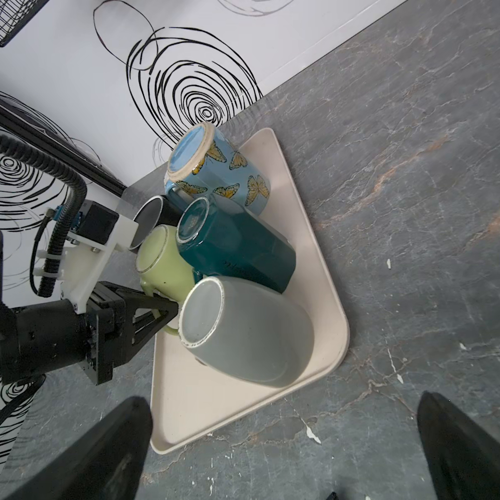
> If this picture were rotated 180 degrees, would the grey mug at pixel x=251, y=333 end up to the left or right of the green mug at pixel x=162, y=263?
left
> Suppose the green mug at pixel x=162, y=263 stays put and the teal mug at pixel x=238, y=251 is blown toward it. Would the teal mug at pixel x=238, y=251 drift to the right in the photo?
no
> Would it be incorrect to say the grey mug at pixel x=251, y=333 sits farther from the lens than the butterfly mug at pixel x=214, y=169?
yes
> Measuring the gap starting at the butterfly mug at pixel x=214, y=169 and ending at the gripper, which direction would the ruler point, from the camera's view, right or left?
right
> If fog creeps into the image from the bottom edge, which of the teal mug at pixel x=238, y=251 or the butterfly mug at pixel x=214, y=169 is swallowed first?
the teal mug
